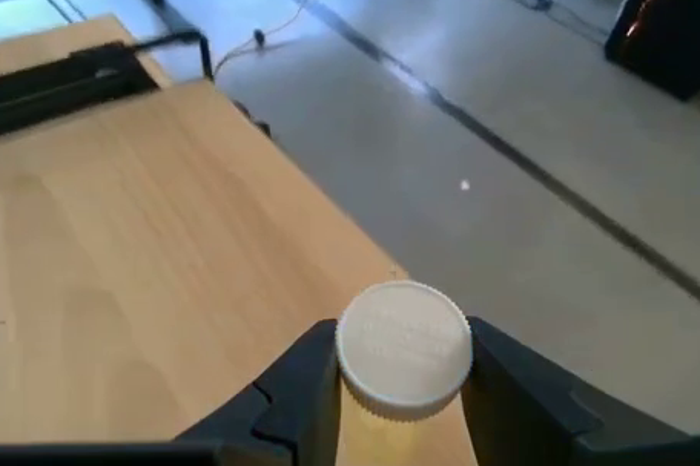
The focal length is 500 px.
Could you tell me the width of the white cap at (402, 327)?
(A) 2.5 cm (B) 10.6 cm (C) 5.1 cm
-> A
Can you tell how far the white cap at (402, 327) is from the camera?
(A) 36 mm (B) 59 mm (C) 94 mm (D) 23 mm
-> C
